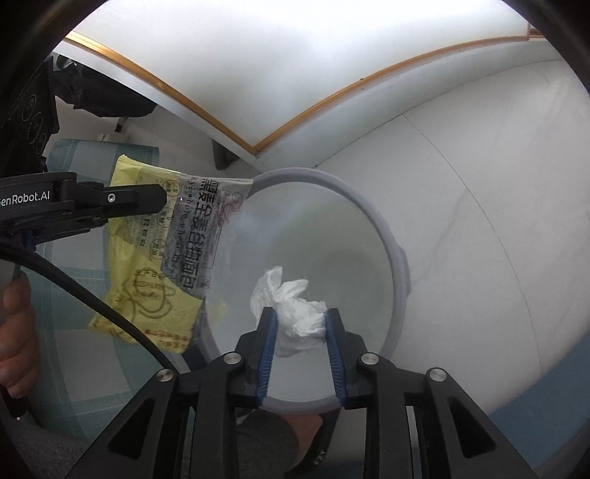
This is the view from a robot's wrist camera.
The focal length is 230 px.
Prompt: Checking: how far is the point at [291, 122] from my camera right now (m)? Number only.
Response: 0.250

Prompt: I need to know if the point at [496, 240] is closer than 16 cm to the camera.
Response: No

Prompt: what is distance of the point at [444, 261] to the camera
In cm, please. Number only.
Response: 29.4

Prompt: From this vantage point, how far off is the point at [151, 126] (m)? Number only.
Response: 0.857

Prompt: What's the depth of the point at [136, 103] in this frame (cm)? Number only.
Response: 24.3

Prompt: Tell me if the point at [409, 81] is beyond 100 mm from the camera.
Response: Yes

